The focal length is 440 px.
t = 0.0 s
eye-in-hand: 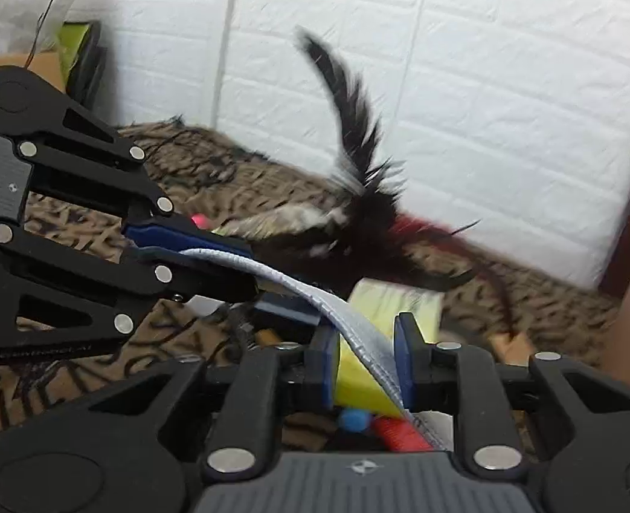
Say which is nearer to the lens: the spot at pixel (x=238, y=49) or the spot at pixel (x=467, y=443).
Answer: The spot at pixel (x=467, y=443)
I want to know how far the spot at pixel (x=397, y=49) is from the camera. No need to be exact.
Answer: About 50cm
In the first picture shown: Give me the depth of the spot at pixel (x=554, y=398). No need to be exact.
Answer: About 7cm
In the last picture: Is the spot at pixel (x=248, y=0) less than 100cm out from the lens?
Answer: Yes
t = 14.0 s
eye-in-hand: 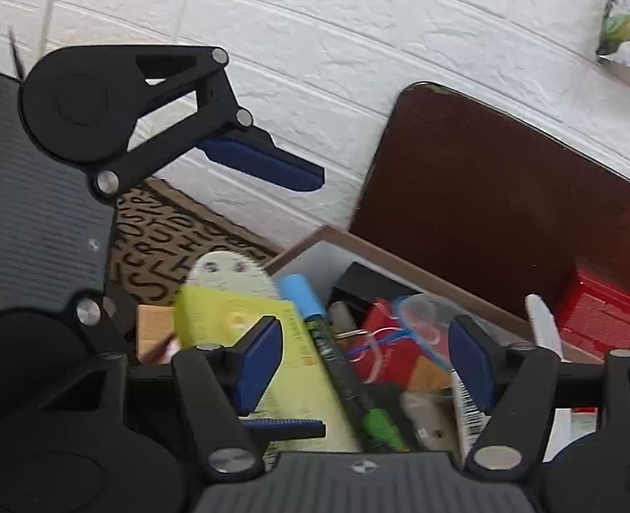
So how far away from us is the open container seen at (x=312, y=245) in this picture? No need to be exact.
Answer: About 34cm
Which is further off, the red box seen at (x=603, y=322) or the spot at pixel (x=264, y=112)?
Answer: The spot at pixel (x=264, y=112)
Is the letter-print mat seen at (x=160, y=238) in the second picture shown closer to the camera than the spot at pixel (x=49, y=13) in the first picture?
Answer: Yes
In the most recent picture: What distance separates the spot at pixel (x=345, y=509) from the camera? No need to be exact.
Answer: About 5cm
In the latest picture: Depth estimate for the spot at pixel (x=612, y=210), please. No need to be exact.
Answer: About 36cm
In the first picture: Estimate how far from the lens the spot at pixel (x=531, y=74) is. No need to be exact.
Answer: About 42cm
